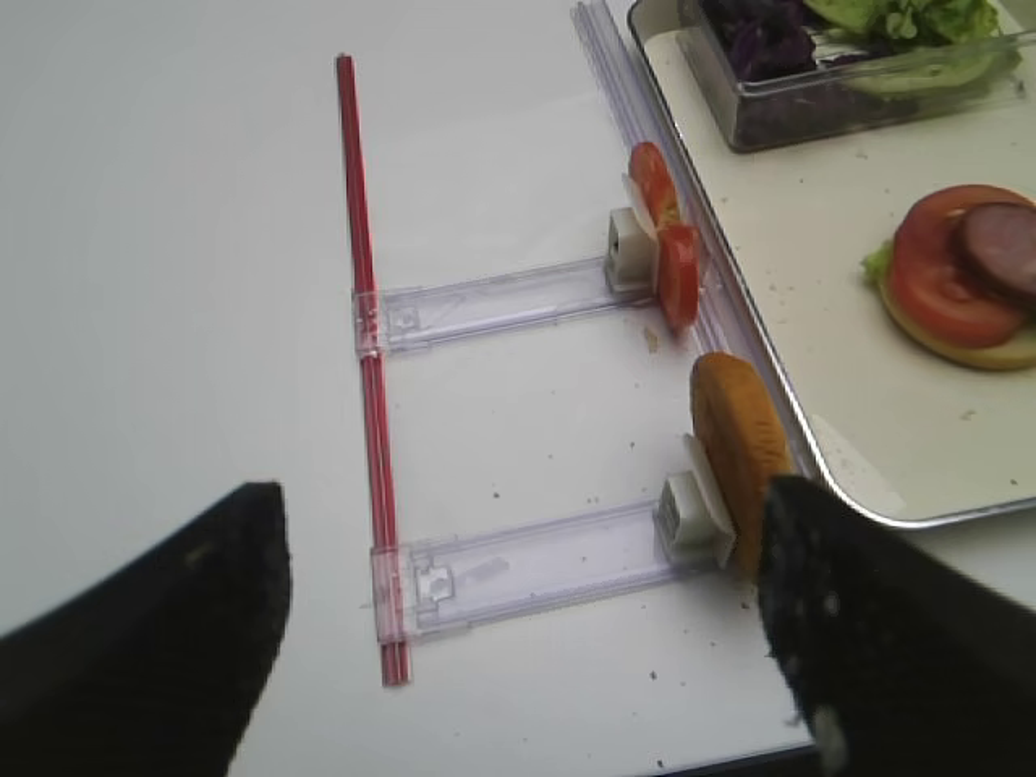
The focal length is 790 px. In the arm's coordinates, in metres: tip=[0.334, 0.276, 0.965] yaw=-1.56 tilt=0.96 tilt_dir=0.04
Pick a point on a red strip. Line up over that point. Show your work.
Red strip: pixel (376, 420)
Spot straight below the gripper: (542, 737)
Offset right in the picture ≈ -0.076 m
Offset up in the picture ≈ 0.137 m
Picture right, in the arm's axes = (cos(yaw), sin(yaw)) = (cos(-1.56), sin(-1.56)) = (0.011, -1.000)
Picture up, in the arm's axes = (-sin(yaw), cos(yaw)) = (1.000, 0.011)
Move = offset right * picture right + offset up * picture up = -0.076 * (0.011, -1.000) + 0.137 * (1.000, 0.011) = (0.136, 0.078) m
Target = tip + move = (0.334, 0.276) + (0.136, 0.078) = (0.470, 0.354) m
Length of the move = sqrt(0.136^2 + 0.078^2) = 0.157 m
Lined up before moving (within 0.02 m)? 0.157 >= 0.02, so no
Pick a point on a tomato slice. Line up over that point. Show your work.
Tomato slice: pixel (677, 242)
Spot straight below the gripper: (542, 737)
Offset right in the picture ≈ 0.065 m
Offset up in the picture ≈ 0.188 m
Picture right, in the arm's axes = (cos(yaw), sin(yaw)) = (cos(-1.56), sin(-1.56)) = (0.011, -1.000)
Picture up, in the arm's axes = (-sin(yaw), cos(yaw)) = (1.000, 0.011)
Move = offset right * picture right + offset up * picture up = 0.065 * (0.011, -1.000) + 0.188 * (1.000, 0.011) = (0.189, -0.063) m
Target = tip + move = (0.334, 0.276) + (0.189, -0.063) = (0.523, 0.213) m
Length of the move = sqrt(0.189^2 + (-0.063)^2) = 0.199 m
Lined up before moving (within 0.02 m)? 0.199 >= 0.02, so no
